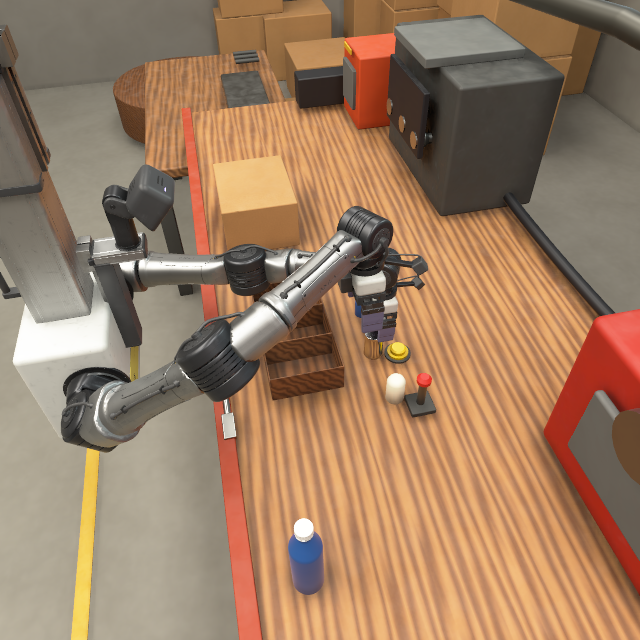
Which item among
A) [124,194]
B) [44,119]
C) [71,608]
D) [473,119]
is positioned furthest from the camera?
[44,119]

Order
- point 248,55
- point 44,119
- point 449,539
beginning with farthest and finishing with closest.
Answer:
1. point 44,119
2. point 248,55
3. point 449,539

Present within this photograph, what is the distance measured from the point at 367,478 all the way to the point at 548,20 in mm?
3095

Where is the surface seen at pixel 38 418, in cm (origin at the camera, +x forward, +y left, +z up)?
(236.6, 118.8, -41.6)

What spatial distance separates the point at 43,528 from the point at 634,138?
4.27 metres

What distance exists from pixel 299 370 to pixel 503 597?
26.49 inches

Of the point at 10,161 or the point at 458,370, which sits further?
the point at 458,370

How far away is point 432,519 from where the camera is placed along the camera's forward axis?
114.3cm

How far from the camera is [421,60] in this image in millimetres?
1685

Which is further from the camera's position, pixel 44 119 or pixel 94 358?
pixel 44 119

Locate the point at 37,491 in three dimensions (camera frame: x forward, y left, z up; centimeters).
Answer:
(212.7, 107.2, -65.1)

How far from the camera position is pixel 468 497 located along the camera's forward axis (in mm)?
1175

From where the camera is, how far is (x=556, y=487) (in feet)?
3.89

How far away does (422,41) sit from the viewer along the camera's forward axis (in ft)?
5.75

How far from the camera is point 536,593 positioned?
1038 millimetres

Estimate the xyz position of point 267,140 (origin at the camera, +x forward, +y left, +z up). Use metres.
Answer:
(2.300, 0.215, 0.737)

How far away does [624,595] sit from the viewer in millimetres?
1032

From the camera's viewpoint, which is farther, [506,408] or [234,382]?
[506,408]

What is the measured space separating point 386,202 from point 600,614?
136.6cm

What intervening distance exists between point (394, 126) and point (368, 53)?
29.9 centimetres

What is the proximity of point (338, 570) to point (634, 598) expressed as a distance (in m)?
0.54

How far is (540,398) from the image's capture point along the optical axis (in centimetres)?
135.1

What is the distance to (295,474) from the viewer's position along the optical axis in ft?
4.01
